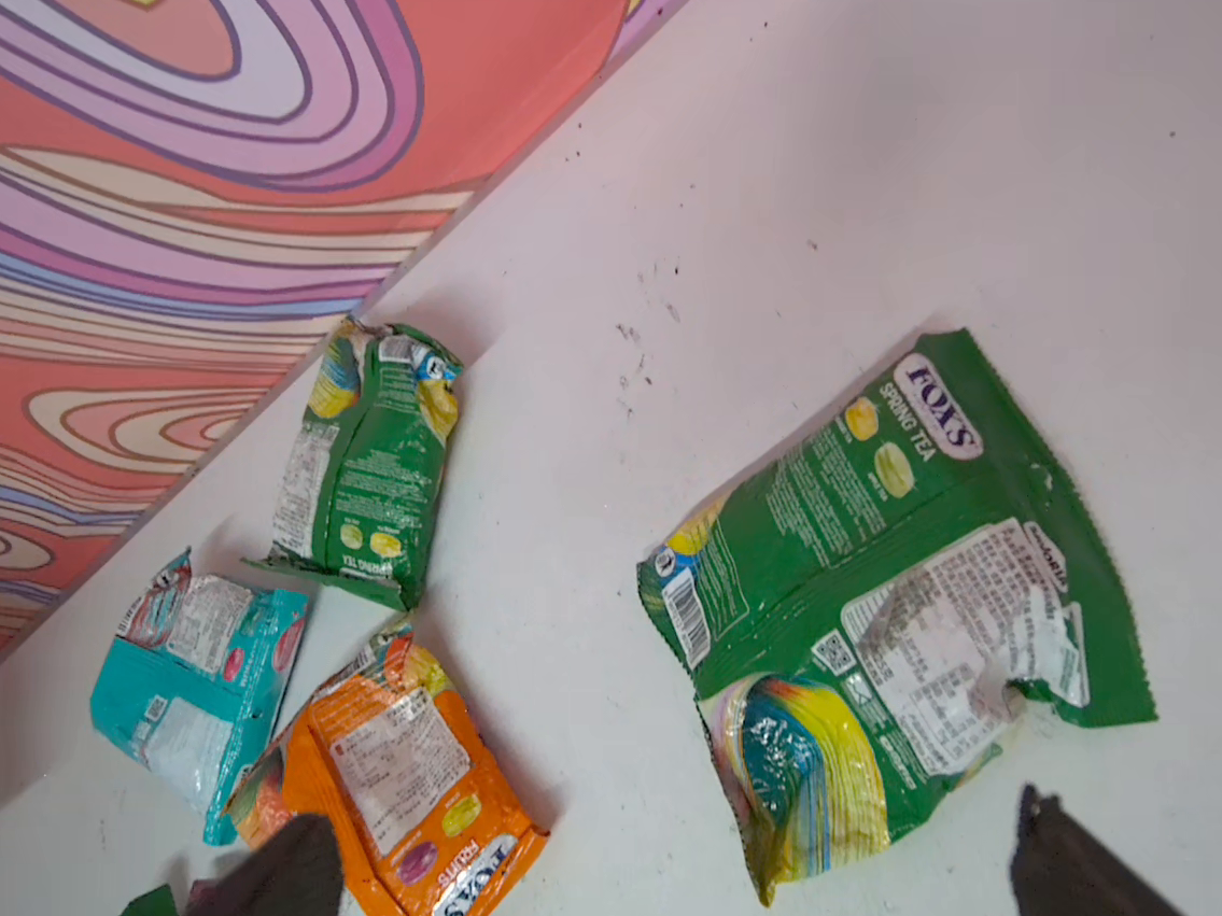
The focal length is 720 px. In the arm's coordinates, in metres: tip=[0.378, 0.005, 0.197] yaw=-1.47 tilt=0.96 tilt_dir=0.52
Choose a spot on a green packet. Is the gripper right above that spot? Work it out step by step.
Green packet: at (896, 582)
Going straight down, the gripper lands at: (939, 794)
Error right in the picture ≈ -0.002 m
Error up in the picture ≈ 0.060 m
Picture right, in the arm's axes = (cos(yaw), sin(yaw)) = (cos(-1.47), sin(-1.47)) = (0.101, -0.995)
Picture up, in the arm's axes = (-sin(yaw), cos(yaw)) = (0.995, 0.101)
Move = error right · picture right + error up · picture up = -0.002 · (0.101, -0.995) + 0.060 · (0.995, 0.101) = (0.059, 0.008) m
Target = tip + move = (0.378, 0.005) + (0.059, 0.008) = (0.437, 0.013) m
Distance to move = √(0.059² + 0.008²) = 0.060 m
Lined up (within 0.02 m)? 0.060 ≥ 0.02, so no
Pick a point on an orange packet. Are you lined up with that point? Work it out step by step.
Orange packet: at (387, 761)
Going straight down, the gripper lands at: (939, 794)
Error right in the picture ≈ -0.246 m
Error up in the picture ≈ 0.006 m
Picture right, in the arm's axes = (cos(yaw), sin(yaw)) = (cos(-1.47), sin(-1.47)) = (0.101, -0.995)
Picture up, in the arm's axes = (-sin(yaw), cos(yaw)) = (0.995, 0.101)
Move = error right · picture right + error up · picture up = -0.246 · (0.101, -0.995) + 0.006 · (0.995, 0.101) = (-0.019, 0.245) m
Target = tip + move = (0.378, 0.005) + (-0.019, 0.245) = (0.359, 0.250) m
Distance to move = √((-0.019)² + 0.245²) = 0.246 m
Lined up (within 0.02 m)? 0.246 ≥ 0.02, so no
